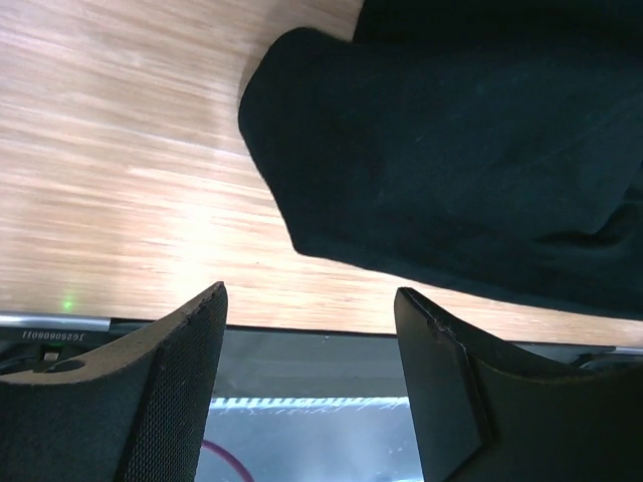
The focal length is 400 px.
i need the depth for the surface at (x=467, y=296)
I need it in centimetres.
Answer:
From the viewpoint of this photo, the surface at (x=467, y=296) is 31.0 centimetres away.
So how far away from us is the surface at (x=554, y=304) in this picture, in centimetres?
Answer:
The distance from the camera to the surface at (x=554, y=304) is 31.3 centimetres.
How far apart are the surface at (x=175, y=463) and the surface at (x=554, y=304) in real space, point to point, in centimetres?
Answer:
The Euclidean distance from the surface at (x=175, y=463) to the surface at (x=554, y=304) measures 31.2 centimetres.
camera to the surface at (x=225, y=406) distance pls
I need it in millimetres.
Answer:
The surface at (x=225, y=406) appears at a camera distance of 362 millimetres.
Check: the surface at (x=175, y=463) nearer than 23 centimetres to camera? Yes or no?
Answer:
yes
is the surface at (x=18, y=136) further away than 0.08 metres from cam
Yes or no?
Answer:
yes
